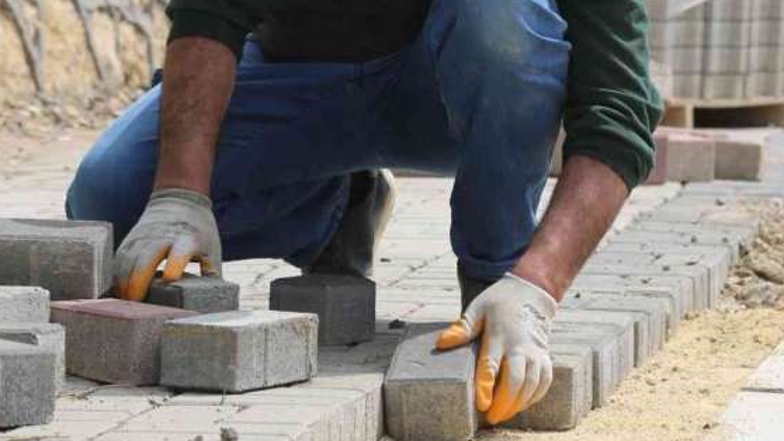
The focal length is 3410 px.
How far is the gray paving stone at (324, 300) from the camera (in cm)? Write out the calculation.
Edge pixels: (268, 307), (375, 307)
Actual span ≈ 21.9 cm
Span in the image = 375 − 268 = 107 px
Depth = focal length × actual span ÷ span in the image = 3410 × 21.9 ÷ 107 = 697.9 cm
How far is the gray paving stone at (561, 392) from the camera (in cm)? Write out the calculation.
Edge pixels: (586, 347), (532, 431)
Actual span ≈ 18.4 cm
Span in the image = √((586 − 532)² + (431 − 347)²) = 100 px
Depth = focal length × actual span ÷ span in the image = 3410 × 18.4 ÷ 100 = 627.4 cm
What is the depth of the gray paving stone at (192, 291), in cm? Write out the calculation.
Edge pixels: (148, 289), (240, 302)
Actual span ≈ 17.6 cm
Span in the image = √((240 − 148)² + (302 − 289)²) = 93 px
Depth = focal length × actual span ÷ span in the image = 3410 × 17.6 ÷ 93 = 645.3 cm
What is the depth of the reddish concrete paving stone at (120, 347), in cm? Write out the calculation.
Edge pixels: (53, 302), (174, 319)
Actual span ≈ 22.2 cm
Span in the image = √((174 − 53)² + (319 − 302)²) = 122 px
Depth = focal length × actual span ÷ span in the image = 3410 × 22.2 ÷ 122 = 620.5 cm
